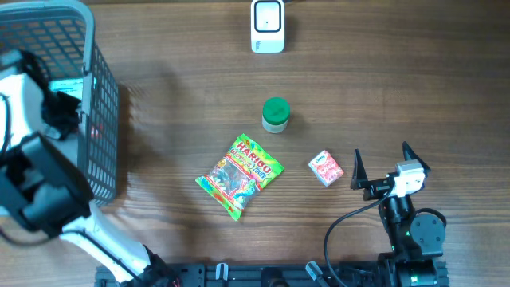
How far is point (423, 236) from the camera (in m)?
0.583
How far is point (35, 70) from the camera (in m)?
0.649
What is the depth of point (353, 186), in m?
0.718
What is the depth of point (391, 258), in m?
0.649
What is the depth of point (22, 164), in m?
0.503
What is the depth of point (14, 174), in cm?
50.8
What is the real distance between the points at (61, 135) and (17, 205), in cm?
32.0
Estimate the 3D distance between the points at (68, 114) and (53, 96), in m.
0.068
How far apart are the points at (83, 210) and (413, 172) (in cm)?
59.4
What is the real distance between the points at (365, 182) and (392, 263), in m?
0.149
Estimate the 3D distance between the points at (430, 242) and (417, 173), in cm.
15.9
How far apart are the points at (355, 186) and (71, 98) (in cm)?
62.9
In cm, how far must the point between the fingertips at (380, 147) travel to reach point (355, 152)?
5.2
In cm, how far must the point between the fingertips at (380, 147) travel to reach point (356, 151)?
5.3
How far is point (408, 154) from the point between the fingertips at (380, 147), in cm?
5.7
